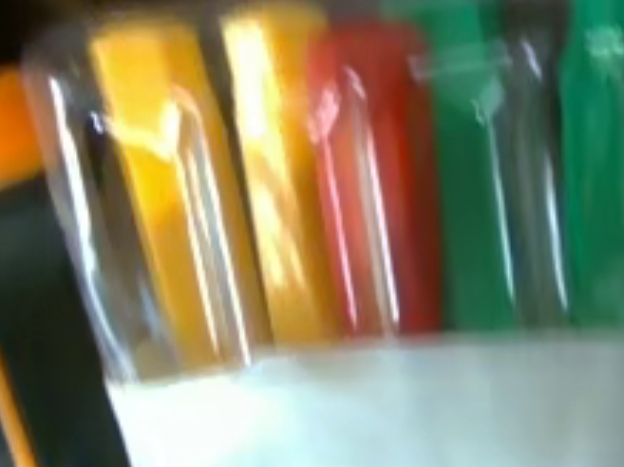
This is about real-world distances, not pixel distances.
The distance of the spot at 226,237 from the spot at 408,266 is about 2 cm.
The photo places the spot at 126,214 at a depth of 10 cm.
A straight line from the spot at 226,431 to the spot at 568,243 would be 4 cm long.
Of the spot at 568,243 and the spot at 4,348, the camera is farther from the spot at 4,348.
